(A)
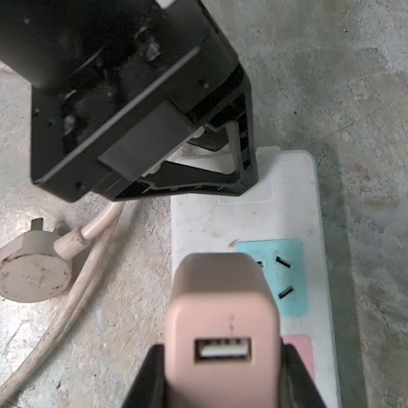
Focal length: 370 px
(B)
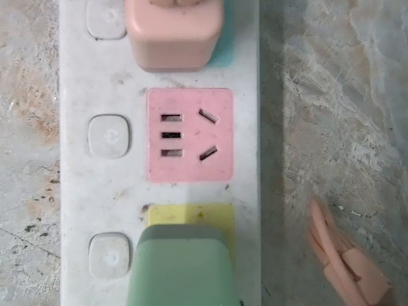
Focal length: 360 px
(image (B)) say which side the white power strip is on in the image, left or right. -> left
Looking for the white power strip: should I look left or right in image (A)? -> right
